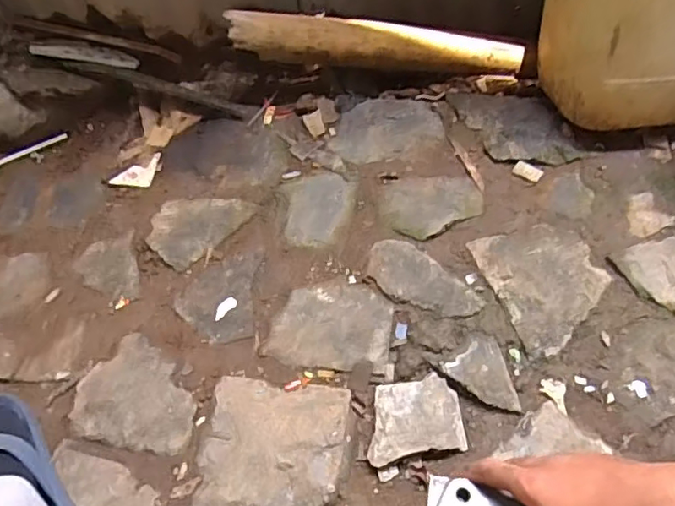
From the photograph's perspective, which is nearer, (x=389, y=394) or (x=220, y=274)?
(x=389, y=394)

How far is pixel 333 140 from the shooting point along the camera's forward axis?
104.4 centimetres

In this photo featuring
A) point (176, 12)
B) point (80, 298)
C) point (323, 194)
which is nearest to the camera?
point (80, 298)

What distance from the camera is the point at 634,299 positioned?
32.31 inches

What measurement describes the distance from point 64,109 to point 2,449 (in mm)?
624

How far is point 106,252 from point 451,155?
590mm

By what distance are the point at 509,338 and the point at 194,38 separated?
80.7cm

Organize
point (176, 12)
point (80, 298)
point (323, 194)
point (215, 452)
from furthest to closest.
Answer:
point (176, 12), point (323, 194), point (80, 298), point (215, 452)

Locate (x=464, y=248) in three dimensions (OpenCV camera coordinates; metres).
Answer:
(0.192, -0.006, 0.882)

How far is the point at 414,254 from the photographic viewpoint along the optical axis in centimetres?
87.7

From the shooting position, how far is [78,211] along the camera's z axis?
97.4 centimetres

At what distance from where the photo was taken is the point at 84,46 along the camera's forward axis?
43.30 inches

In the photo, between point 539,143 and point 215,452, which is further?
point 539,143

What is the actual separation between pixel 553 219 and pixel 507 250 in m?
0.11

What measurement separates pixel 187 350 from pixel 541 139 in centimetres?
67.8

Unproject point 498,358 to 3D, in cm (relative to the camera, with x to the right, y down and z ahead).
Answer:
(21.5, 14.2, 77.2)

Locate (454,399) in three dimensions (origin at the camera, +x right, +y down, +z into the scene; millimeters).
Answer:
(151, 189, 739)

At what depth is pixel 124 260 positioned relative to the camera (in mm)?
904

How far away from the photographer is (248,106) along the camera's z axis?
108.7 centimetres

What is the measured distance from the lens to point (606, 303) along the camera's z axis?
81.8 centimetres

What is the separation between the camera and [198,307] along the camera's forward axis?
846 mm

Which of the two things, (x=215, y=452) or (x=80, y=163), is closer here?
(x=215, y=452)

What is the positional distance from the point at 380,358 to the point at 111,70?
720mm
